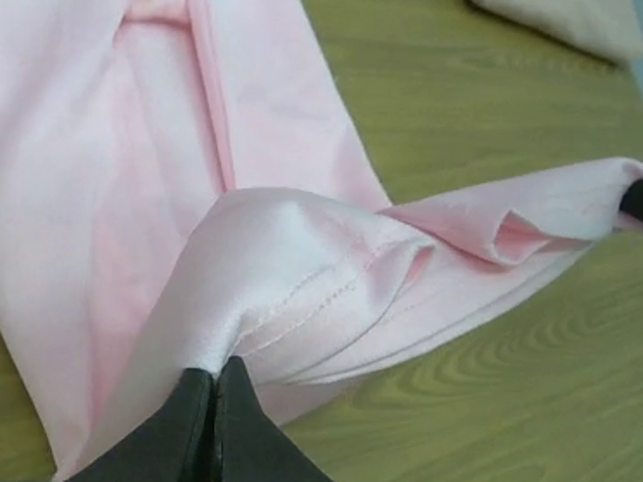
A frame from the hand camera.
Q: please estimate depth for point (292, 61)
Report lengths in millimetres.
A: Its depth is about 408mm.
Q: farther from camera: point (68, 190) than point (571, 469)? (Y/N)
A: N
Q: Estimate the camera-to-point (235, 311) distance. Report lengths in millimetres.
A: Estimated at 149mm.
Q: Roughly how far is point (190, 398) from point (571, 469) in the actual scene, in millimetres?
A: About 394mm, straight-line.
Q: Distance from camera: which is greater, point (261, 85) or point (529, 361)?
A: Looks like point (529, 361).
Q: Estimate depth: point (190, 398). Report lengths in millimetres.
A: Roughly 112mm.
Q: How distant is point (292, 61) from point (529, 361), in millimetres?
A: That's roughly 243mm.
